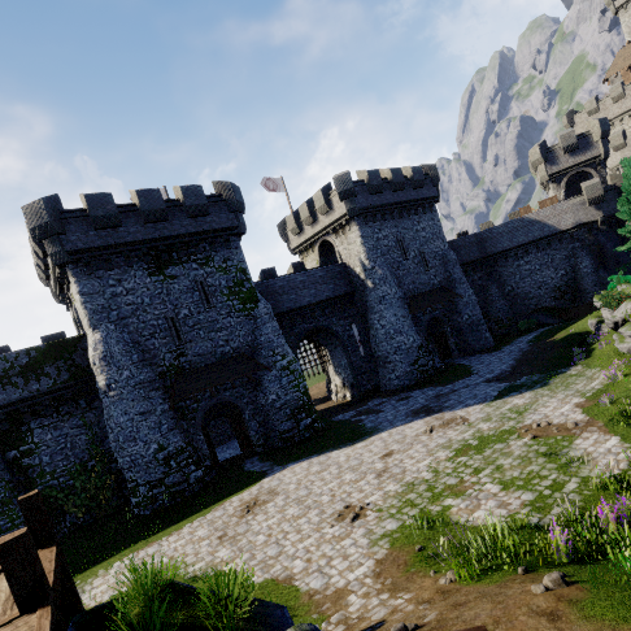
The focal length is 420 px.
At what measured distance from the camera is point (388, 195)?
34.8 metres

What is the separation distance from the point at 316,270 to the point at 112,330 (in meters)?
16.1

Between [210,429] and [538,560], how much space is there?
28.2 metres

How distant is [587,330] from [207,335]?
25613mm

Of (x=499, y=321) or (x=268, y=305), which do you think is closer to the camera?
(x=268, y=305)

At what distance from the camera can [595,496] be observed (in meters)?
10.1

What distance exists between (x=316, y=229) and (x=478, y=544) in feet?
101

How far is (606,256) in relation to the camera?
36.9 meters

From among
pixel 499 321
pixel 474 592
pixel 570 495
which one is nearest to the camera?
pixel 474 592

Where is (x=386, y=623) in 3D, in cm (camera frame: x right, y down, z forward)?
(133, 578, 735)

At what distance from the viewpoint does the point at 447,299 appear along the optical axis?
3554cm

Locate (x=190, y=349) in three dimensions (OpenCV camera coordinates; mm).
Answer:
(-7378, 2100, 24997)

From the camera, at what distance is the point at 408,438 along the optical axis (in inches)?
742

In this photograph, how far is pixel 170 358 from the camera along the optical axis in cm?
2436

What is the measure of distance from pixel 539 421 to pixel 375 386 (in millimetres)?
20063

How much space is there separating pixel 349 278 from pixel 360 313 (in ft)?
10.3

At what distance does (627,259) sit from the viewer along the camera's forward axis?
35979mm

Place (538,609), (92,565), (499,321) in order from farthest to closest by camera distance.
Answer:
(499,321), (92,565), (538,609)

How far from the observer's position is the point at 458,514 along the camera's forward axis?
11234 mm

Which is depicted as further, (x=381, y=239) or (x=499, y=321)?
(x=499, y=321)

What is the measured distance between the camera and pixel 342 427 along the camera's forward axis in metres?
25.9

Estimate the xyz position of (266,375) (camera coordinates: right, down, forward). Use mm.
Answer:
(-3072, 3918, 26614)

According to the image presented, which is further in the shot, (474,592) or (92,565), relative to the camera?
(92,565)
